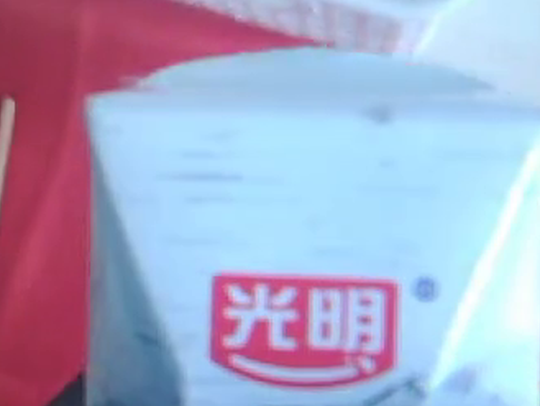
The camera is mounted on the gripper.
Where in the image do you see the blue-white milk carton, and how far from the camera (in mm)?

(317, 324), 76 mm

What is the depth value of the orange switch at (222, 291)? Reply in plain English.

The camera can't see the orange switch from here.

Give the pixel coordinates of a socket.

I don't see a socket.

